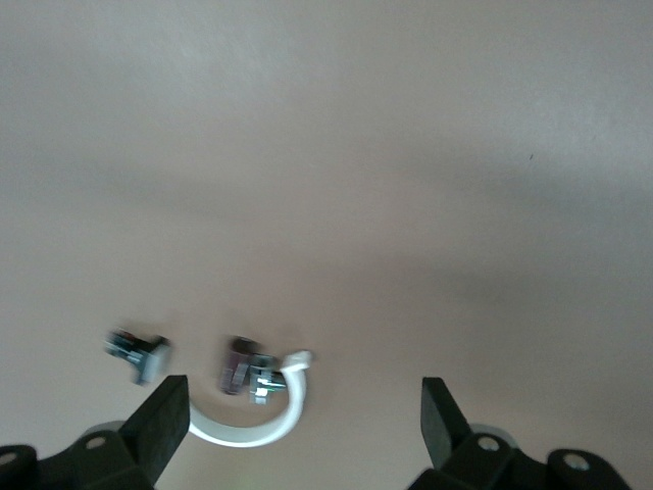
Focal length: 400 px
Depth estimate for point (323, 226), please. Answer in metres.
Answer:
0.401 metres from the camera.
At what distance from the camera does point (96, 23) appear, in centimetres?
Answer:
Estimated at 35.0 centimetres.
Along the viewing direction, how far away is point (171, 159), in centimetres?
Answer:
Estimated at 38.8 centimetres.
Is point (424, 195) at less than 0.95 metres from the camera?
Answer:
yes
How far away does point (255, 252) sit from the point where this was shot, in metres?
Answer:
About 0.416 metres from the camera.
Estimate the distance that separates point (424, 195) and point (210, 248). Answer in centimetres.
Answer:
About 22.7 centimetres, straight-line.
